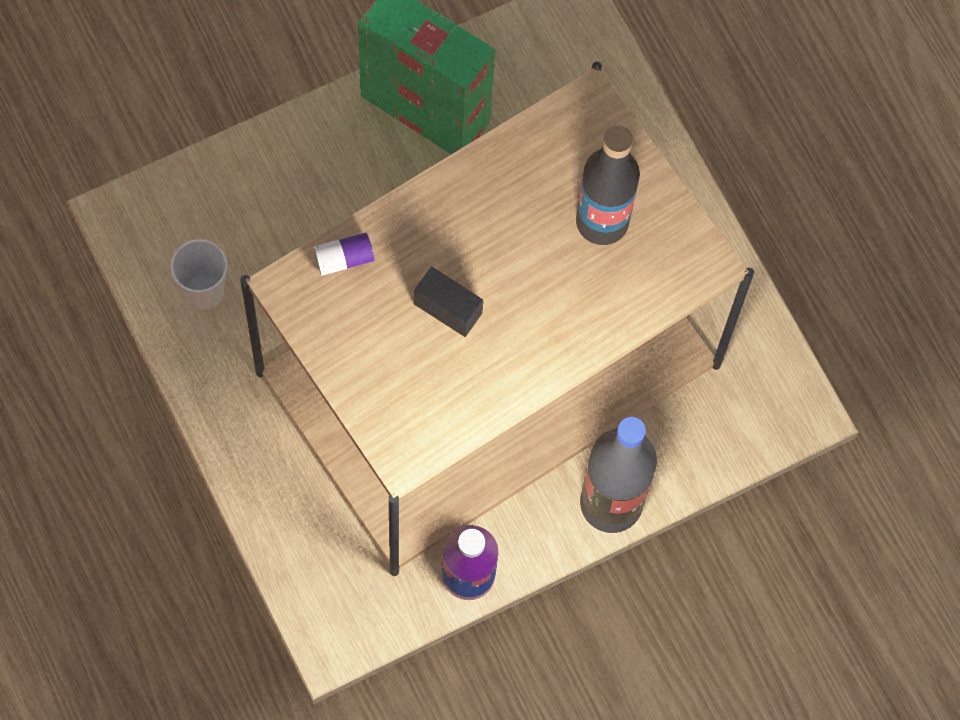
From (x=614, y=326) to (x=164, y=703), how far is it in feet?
3.737

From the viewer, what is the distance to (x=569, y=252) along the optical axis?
2981 mm

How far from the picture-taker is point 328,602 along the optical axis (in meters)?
3.188

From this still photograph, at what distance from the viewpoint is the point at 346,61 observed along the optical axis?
4096 mm

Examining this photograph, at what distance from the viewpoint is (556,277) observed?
2.971 m

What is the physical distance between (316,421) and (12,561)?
0.789 meters

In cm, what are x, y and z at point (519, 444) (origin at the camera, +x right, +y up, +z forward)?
(4.8, -10.2, 323.7)

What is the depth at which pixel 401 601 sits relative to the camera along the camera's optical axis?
3.190 metres

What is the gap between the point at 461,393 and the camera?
2.926 metres

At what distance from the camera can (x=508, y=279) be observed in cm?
296.9

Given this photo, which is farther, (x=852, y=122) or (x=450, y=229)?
(x=852, y=122)

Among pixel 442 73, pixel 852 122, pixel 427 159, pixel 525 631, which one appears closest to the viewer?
pixel 442 73

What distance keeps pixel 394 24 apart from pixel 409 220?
12.33 inches

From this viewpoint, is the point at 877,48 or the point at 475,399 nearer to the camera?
the point at 475,399

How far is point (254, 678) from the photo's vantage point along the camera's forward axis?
3.793 metres

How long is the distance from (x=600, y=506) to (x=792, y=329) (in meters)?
0.368

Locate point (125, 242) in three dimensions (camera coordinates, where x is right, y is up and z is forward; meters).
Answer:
(-0.438, 0.145, 3.323)
